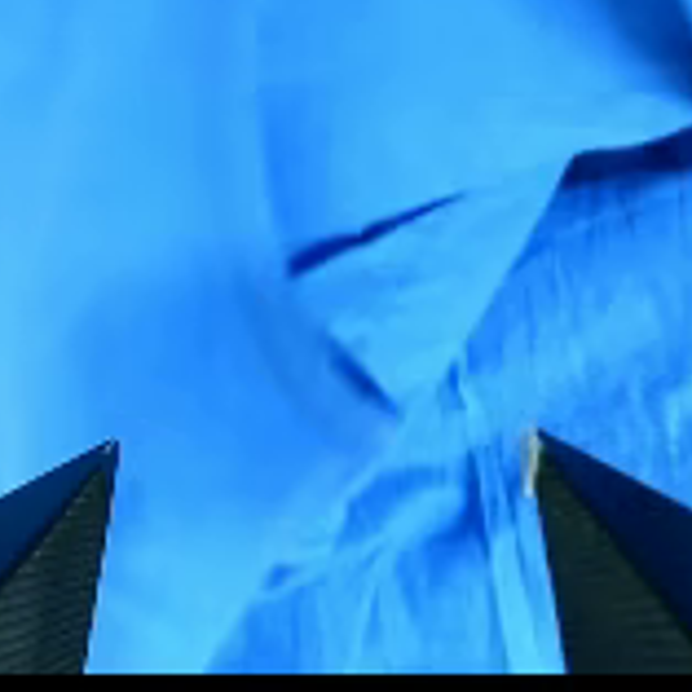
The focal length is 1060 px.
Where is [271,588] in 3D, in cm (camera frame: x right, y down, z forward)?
(-2.3, 7.4, 32.5)

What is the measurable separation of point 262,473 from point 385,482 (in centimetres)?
3.8

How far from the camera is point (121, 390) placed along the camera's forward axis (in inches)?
12.40

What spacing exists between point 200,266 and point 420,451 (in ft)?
0.288

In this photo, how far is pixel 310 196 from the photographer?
1.046 ft

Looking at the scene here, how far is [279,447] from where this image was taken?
31.8cm

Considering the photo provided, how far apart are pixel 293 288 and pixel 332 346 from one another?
2.1 centimetres

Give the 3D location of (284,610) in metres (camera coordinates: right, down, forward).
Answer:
(-0.019, 0.082, 0.329)

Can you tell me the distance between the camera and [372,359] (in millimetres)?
321

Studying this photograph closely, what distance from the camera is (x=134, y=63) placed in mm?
307

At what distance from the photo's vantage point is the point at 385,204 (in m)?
0.321

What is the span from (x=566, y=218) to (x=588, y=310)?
30 millimetres

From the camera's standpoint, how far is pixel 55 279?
0.311 meters

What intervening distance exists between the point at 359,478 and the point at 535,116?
0.123m

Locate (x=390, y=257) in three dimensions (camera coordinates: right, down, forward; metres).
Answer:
(0.013, -0.027, 0.321)

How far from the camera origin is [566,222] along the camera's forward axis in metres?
0.333

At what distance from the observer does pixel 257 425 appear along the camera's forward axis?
31.7 centimetres

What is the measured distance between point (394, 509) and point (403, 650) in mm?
45
